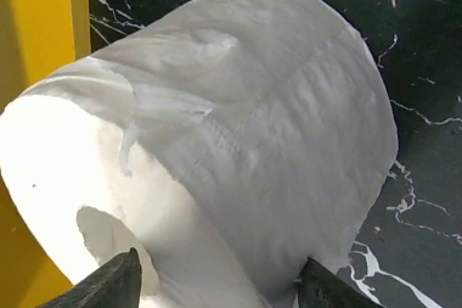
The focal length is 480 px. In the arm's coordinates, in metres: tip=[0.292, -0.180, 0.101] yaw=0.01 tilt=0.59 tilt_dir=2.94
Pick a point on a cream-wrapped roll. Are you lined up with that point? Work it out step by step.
Cream-wrapped roll: pixel (221, 141)
Spot straight below the gripper: (216, 265)
Offset right in the picture ≈ 0.000 m
Offset up in the picture ≈ 0.047 m
Picture right, in the arm's axes = (cos(yaw), sin(yaw)) = (cos(0.01), sin(0.01)) = (1.000, 0.010)
Picture up, in the arm's axes = (-sin(yaw), cos(yaw)) = (-0.010, 1.000)
Move = offset right · picture right + offset up · picture up = 0.000 · (1.000, 0.010) + 0.047 · (-0.010, 1.000) = (0.000, 0.047) m
Target = tip + move = (0.292, -0.180) + (0.000, 0.047) = (0.292, -0.133) m
Distance to move = √(0.000² + 0.047²) = 0.047 m
Lined up (within 0.02 m)? 0.047 ≥ 0.02, so no
